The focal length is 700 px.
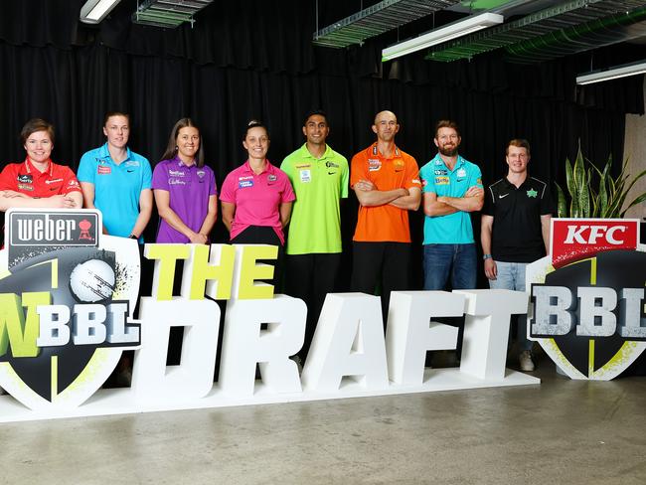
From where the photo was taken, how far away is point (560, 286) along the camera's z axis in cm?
459

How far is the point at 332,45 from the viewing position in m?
5.66

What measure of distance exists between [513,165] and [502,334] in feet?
4.52

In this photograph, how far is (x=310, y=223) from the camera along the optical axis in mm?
4988

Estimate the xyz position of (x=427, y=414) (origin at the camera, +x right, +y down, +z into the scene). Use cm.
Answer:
(56, 92, 371)

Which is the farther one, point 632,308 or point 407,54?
point 407,54

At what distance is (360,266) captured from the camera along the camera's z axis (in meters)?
5.07

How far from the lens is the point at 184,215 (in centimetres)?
473

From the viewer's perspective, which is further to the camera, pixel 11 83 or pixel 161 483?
pixel 11 83

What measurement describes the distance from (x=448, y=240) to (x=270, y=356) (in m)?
1.83

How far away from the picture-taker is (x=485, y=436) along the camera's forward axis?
3.34 meters

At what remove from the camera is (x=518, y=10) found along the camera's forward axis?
19.6ft

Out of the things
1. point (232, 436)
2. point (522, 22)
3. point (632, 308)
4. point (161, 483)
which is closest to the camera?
point (161, 483)

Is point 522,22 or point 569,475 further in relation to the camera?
point 522,22

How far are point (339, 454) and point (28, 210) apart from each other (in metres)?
2.02

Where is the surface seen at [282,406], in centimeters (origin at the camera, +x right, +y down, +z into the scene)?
(-22, 90, 382)

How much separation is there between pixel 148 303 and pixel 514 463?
6.63 ft

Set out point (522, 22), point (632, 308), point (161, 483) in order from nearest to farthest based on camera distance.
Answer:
point (161, 483)
point (632, 308)
point (522, 22)

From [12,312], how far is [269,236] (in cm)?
179

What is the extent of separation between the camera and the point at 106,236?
377 centimetres

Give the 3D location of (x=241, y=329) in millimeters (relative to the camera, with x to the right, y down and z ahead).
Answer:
(-454, 481, 3863)

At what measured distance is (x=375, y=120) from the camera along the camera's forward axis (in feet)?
18.1

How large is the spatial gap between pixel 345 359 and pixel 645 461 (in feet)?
5.43
